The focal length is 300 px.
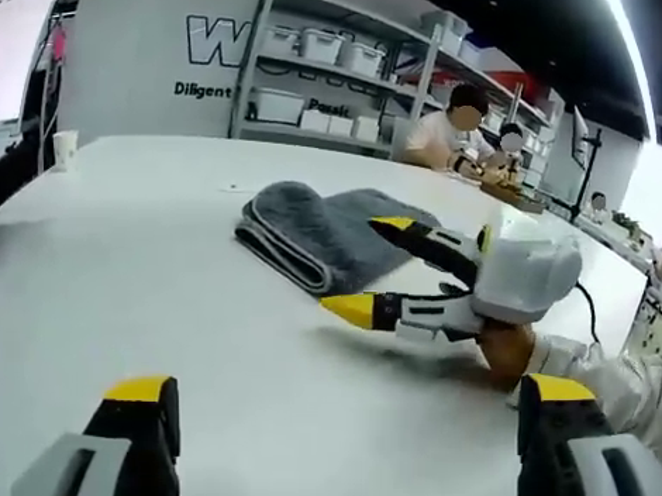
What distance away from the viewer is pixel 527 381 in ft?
0.293

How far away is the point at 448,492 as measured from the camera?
5.31 inches

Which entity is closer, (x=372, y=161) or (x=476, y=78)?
(x=372, y=161)

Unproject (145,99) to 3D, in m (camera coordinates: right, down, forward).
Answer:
(-1.646, -1.294, 2.013)

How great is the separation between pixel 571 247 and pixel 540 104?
5.848 meters

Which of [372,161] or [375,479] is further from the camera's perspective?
[372,161]

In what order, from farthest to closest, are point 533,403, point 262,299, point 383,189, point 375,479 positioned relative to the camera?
point 383,189 → point 262,299 → point 375,479 → point 533,403

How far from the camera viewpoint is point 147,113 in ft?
6.841

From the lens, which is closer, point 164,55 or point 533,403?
point 533,403

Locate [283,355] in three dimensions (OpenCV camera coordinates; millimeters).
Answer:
(-38, 86, 226)

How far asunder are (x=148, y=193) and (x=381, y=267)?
0.404m

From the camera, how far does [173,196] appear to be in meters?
0.453

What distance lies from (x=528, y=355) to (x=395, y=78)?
303.9cm

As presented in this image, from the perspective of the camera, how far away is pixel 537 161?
167.85 inches

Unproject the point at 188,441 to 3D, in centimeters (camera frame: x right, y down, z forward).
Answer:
(-8.9, 11.8, 13.9)

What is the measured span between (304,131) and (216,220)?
85.70 inches

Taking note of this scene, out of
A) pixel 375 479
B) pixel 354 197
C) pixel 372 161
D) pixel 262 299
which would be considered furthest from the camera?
pixel 372 161

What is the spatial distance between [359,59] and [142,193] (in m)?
2.250

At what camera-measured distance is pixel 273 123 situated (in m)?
2.305

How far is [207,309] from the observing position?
0.250 metres

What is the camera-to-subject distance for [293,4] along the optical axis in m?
1.915

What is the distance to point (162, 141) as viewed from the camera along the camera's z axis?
80.9cm

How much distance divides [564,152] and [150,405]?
6.480 meters
